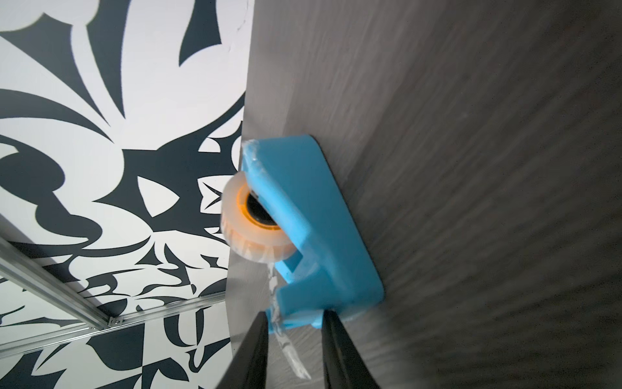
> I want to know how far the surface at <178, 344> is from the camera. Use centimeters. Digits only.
81.6
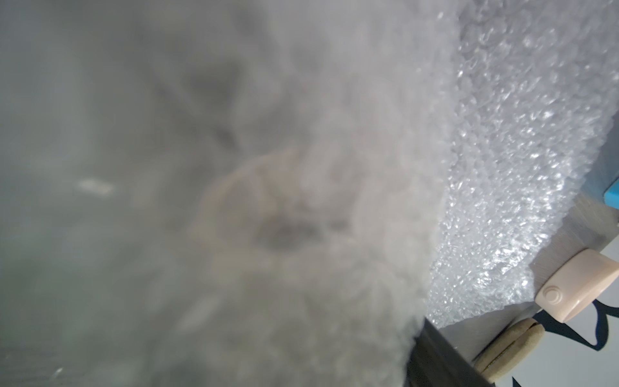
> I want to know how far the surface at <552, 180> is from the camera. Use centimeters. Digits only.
14.5
